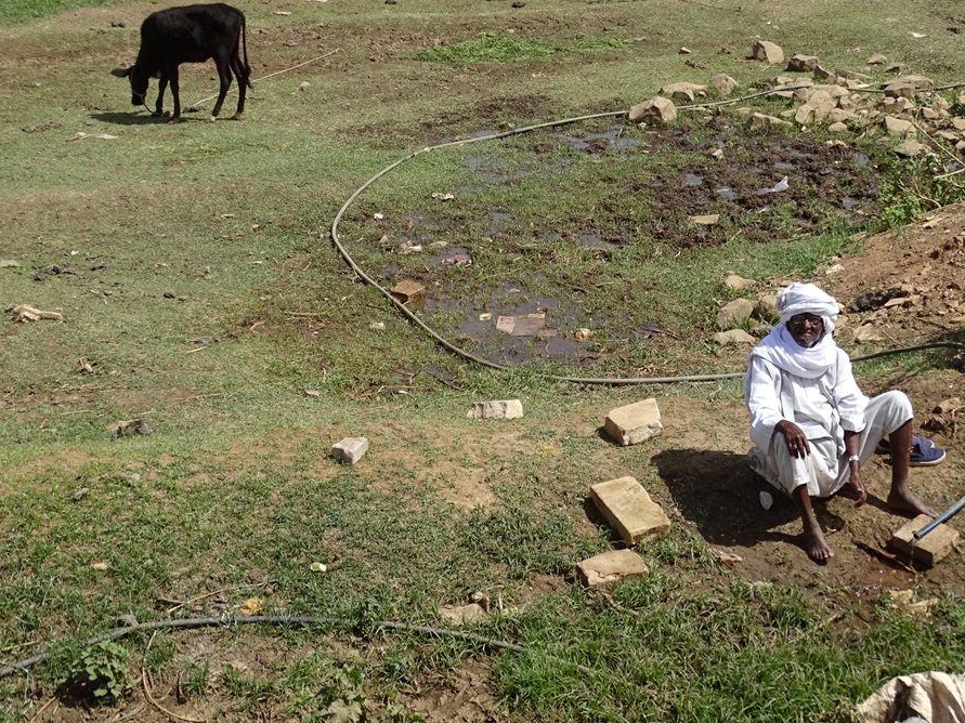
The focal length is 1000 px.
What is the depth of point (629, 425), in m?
5.770
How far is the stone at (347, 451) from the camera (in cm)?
539.5
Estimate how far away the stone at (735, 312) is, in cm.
757.4
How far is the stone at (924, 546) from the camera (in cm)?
469.5
